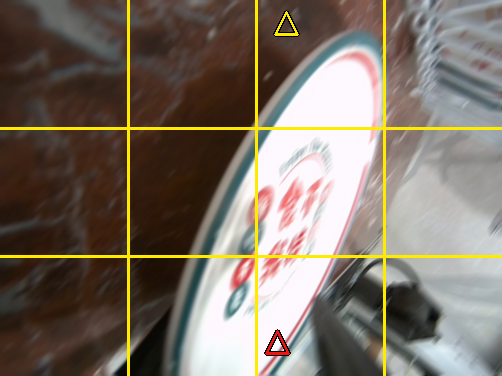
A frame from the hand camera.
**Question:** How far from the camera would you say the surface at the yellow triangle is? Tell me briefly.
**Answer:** Roughly 8.5 centimeters.

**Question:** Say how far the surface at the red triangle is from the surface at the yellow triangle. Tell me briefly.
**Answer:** roughly 19.7 centimeters

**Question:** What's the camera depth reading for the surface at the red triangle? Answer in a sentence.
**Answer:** The surface at the red triangle sits about 17.0 centimeters away.

